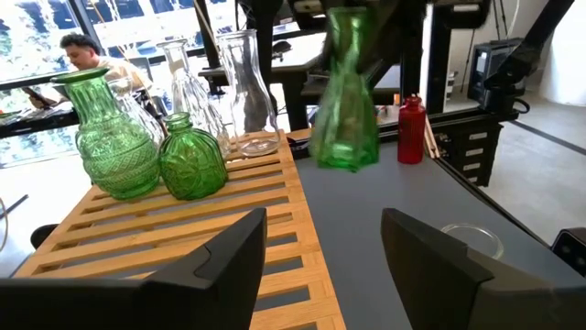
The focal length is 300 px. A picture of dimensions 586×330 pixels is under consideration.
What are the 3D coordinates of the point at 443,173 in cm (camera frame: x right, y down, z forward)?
(28.9, 1.1, 57.6)

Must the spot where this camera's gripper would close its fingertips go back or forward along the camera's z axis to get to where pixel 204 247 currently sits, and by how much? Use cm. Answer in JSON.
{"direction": "back", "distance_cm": 3.7}

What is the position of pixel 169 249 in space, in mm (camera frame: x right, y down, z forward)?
(-102, 66, 240)

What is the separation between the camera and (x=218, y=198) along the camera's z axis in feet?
1.001

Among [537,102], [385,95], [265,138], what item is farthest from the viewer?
[537,102]

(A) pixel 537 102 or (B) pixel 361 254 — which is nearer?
(B) pixel 361 254

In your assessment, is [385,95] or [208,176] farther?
[385,95]

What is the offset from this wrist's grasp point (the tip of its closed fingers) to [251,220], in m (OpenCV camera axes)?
(-0.024, -0.003, -0.018)

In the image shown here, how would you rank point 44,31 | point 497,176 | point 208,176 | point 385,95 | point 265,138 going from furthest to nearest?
point 44,31, point 497,176, point 385,95, point 265,138, point 208,176

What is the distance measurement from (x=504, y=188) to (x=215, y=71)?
1.938 metres

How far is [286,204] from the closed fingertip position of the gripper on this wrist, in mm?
168

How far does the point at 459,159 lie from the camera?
760 millimetres

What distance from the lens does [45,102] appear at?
6.327 ft

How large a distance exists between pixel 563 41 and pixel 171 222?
4.022 meters

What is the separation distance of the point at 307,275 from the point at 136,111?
25.8 cm

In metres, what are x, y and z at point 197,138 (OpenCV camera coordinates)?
(-0.099, -0.029, 0.297)

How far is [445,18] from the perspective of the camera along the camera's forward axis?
0.837 feet

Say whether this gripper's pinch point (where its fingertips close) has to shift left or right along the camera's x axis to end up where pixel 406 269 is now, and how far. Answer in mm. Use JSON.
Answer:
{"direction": "right", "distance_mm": 22}

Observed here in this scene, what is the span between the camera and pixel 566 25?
2.862m

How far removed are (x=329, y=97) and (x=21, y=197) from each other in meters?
3.327

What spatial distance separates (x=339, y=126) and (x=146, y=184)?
220mm

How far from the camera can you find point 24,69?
9.181ft

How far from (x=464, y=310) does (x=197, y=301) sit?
53 millimetres

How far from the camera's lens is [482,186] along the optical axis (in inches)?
31.71

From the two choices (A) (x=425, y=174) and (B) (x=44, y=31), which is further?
(B) (x=44, y=31)

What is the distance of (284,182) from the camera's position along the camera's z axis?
31.1 centimetres

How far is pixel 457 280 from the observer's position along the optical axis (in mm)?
63
